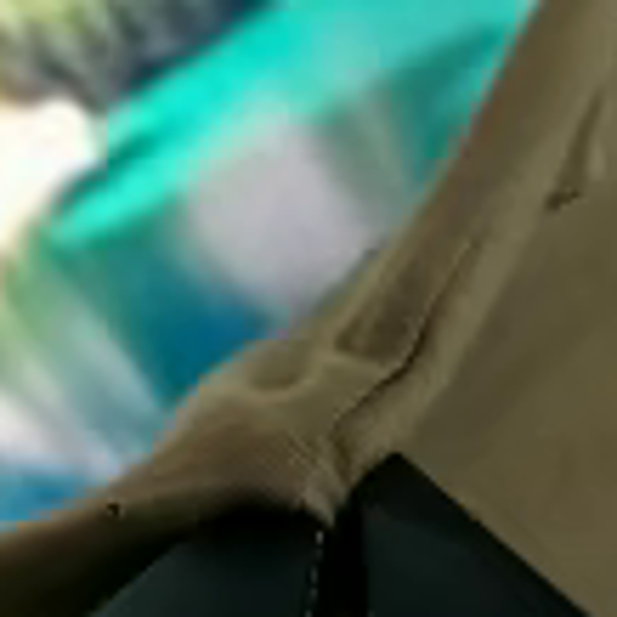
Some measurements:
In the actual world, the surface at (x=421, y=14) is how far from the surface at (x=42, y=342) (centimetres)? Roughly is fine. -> Somewhere around 18 centimetres.
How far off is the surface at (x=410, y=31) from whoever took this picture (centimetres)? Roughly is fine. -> Depth: 48 centimetres.
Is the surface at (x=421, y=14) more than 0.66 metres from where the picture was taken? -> no
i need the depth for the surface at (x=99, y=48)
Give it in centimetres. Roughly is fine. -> Its depth is about 41 centimetres.
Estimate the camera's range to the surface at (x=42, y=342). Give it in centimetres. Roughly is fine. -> I'd estimate 41 centimetres.
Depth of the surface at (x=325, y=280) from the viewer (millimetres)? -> 473 millimetres from the camera.
